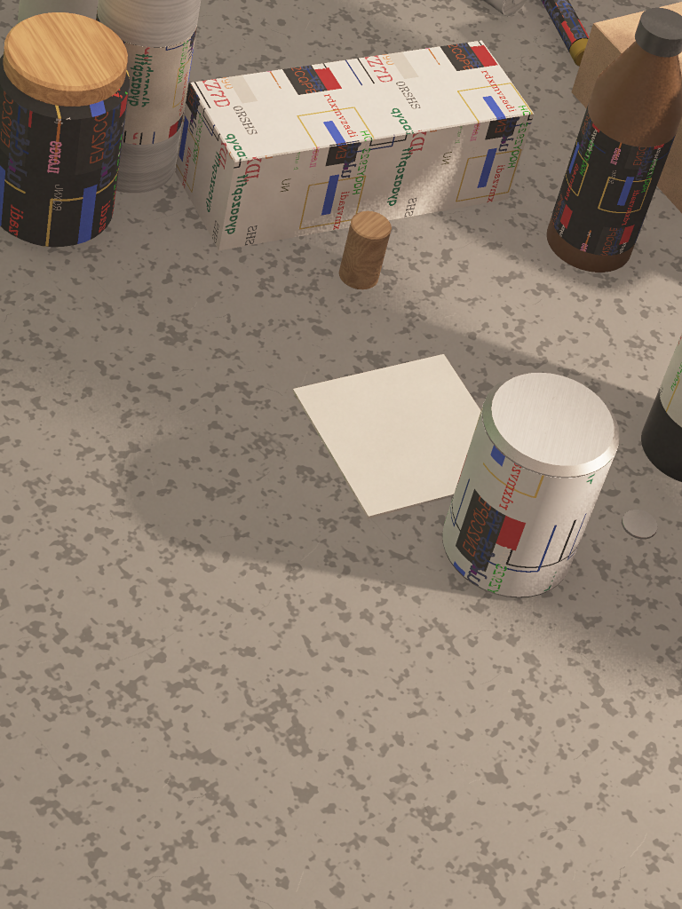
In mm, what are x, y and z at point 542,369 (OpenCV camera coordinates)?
(122, -52, 1332)

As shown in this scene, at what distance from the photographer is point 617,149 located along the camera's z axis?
52.24 inches

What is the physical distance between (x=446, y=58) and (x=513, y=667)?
43.1 centimetres

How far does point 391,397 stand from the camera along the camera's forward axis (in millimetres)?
1291

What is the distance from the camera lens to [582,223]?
1375mm

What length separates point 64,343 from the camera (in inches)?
50.30

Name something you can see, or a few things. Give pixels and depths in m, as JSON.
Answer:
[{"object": "cylinder", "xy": [365, 249], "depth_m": 1.326}, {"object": "can", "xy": [529, 484], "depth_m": 1.135}]

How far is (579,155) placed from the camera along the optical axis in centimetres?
135.3

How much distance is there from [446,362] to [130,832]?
0.384 m

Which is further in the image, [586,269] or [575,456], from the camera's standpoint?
[586,269]

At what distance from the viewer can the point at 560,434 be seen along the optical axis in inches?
45.00

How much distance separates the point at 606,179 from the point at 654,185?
0.035 meters

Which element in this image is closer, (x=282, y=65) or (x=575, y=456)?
(x=575, y=456)

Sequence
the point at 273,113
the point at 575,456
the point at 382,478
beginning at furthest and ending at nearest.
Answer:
the point at 273,113 > the point at 382,478 > the point at 575,456

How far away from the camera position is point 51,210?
129.9 centimetres

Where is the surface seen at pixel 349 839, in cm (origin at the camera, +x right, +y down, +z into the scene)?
(0.4, 19.1, 108.6)

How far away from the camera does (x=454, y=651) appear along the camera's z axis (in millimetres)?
1176

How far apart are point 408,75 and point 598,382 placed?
0.756 feet
